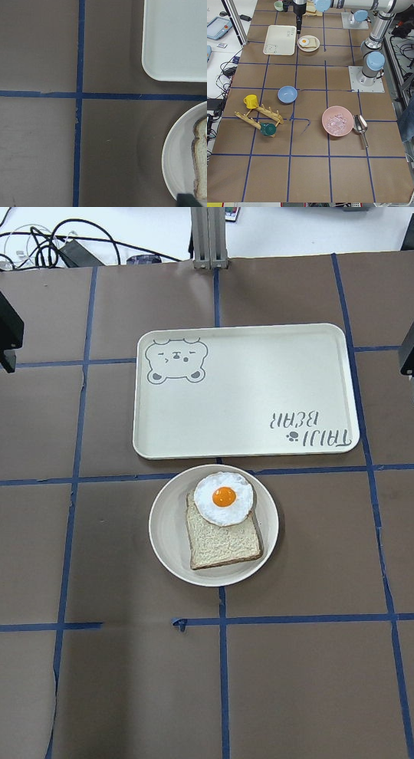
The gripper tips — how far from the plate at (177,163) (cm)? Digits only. 37.5
